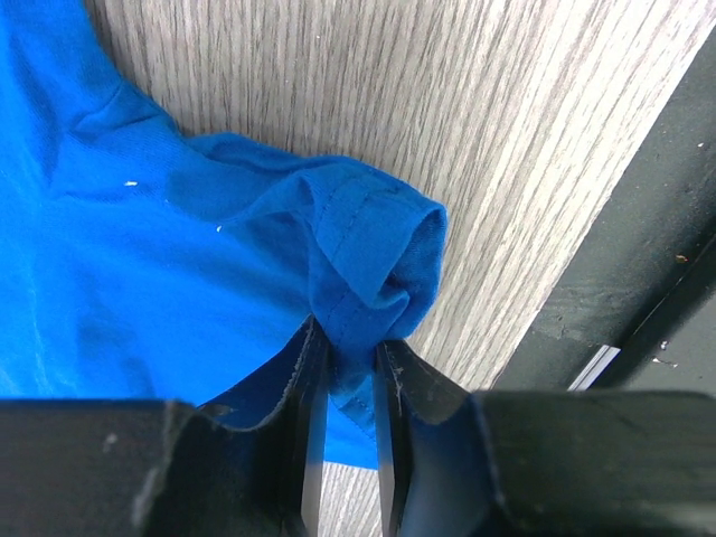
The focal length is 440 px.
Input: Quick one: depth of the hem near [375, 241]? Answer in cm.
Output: 10.4 centimeters
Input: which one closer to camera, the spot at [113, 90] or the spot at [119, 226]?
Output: the spot at [113, 90]
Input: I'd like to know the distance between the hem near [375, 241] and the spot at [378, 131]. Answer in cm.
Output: 2.8 centimeters
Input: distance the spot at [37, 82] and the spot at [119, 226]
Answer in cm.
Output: 4.0 centimeters
